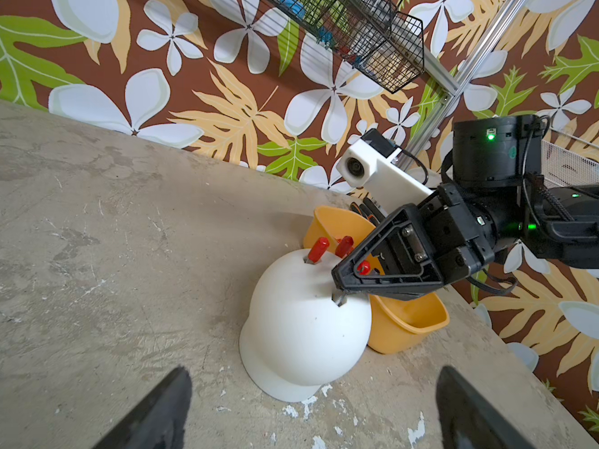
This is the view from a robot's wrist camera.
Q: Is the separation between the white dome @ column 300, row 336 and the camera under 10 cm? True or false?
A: false
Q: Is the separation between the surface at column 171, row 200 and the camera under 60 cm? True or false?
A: true
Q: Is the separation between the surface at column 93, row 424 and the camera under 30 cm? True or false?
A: true
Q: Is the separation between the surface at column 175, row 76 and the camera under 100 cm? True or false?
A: true
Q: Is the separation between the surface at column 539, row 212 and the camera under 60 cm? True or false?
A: true
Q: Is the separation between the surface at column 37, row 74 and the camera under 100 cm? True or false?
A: true
